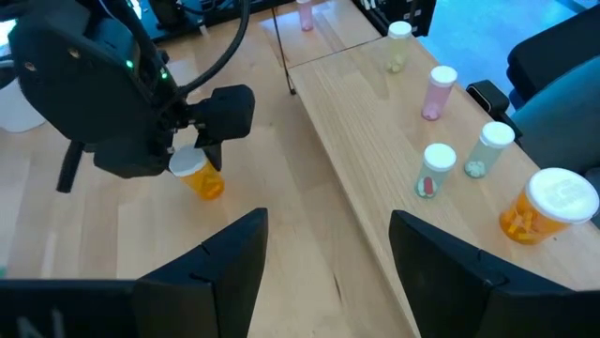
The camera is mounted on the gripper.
Question: From the camera's view, which side of the orange bottle @ (190, 167) should you push, left or right, to slide it away from the white cap @ (561, 193)?
Answer: right

Question: Numbering the items starting from the image's left edge, which gets number 1, the white cap @ (561, 193) or the orange bottle @ (190, 167)?
Answer: the orange bottle

Question: Stretching a string straight from the camera to each, which of the white cap @ (561, 193) or the orange bottle @ (190, 167) needs more string?
Answer: the orange bottle

Question: For which would a laser rangefinder at the camera measure a shorter light flight time: the orange bottle @ (190, 167) or the white cap @ (561, 193)?
Answer: the white cap

